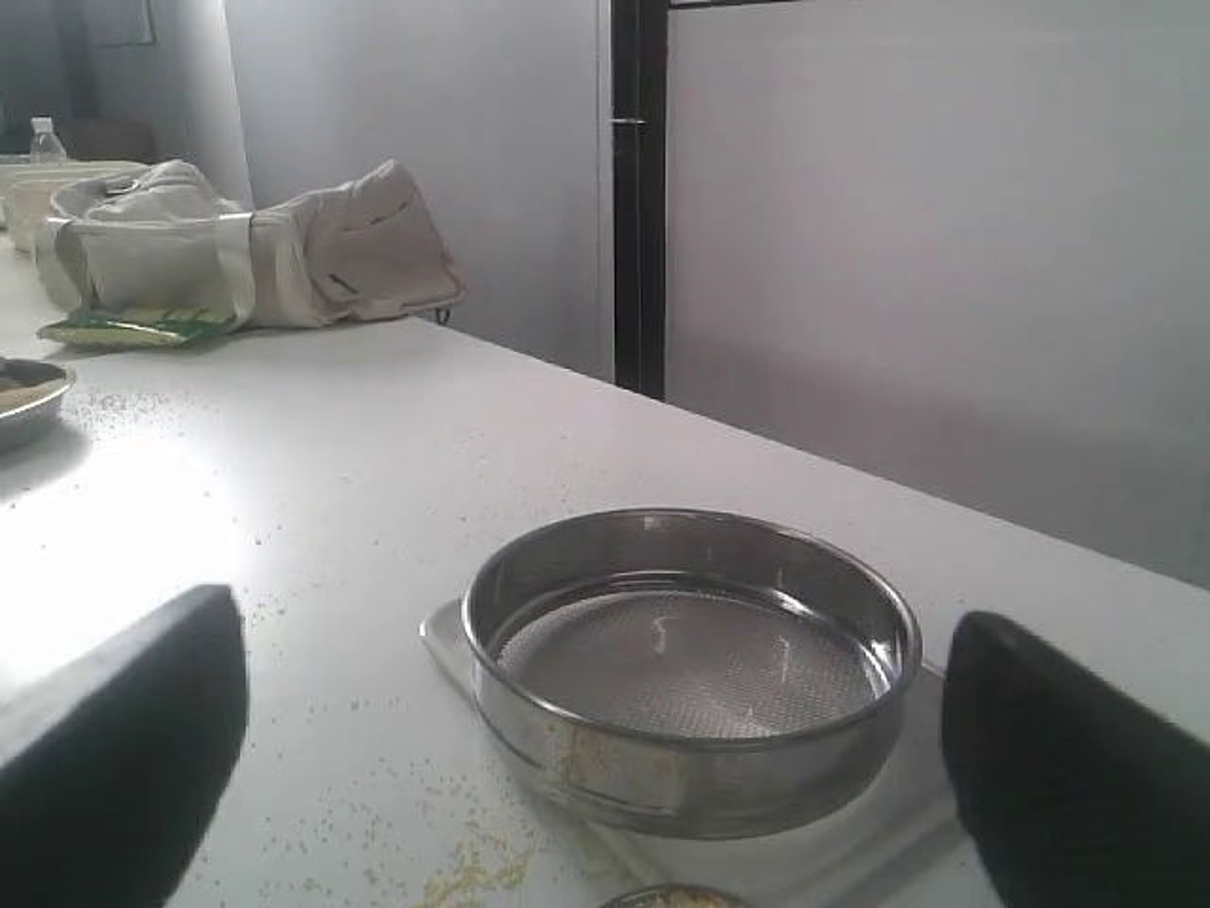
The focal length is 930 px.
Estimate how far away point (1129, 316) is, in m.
1.032
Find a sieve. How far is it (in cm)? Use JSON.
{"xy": [694, 672], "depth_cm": 49.3}
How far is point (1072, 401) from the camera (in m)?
1.102
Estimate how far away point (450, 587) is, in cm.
58.6
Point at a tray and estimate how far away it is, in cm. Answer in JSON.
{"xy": [855, 855], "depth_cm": 36.9}
